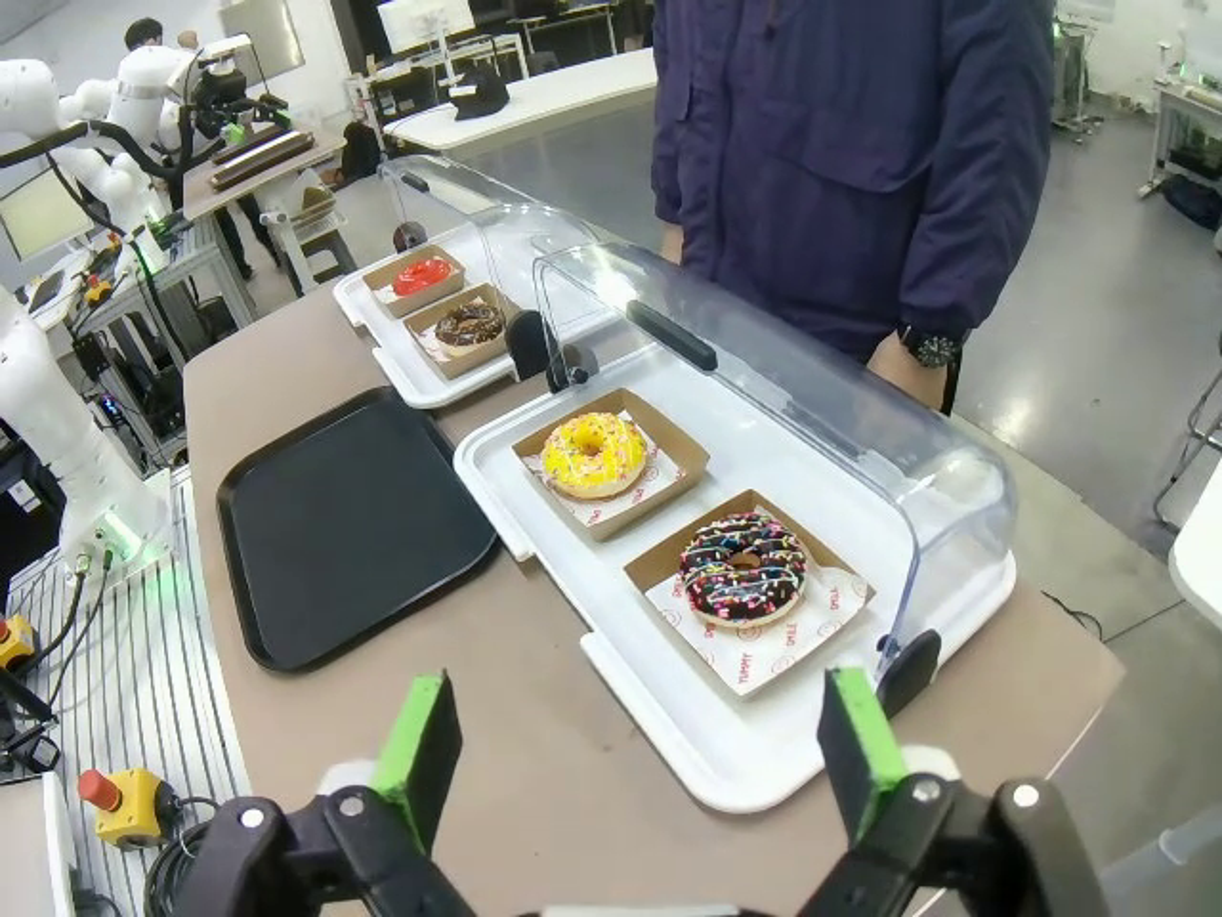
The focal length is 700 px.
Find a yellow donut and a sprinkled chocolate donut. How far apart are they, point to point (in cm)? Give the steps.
Yellow donut: pixel (596, 449), depth ≈ 60.3 cm
Sprinkled chocolate donut: pixel (749, 593), depth ≈ 45.1 cm
Difference across the image ≈ 14.4 cm
Depth difference = 60.3 − 45.1 = 15.2 cm
Distance = √(difference across the image² + depth difference²) = √(14.4² + 15.2²) = 20.9 cm
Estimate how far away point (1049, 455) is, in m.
1.426
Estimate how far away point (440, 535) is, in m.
0.627
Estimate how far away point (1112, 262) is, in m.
1.869
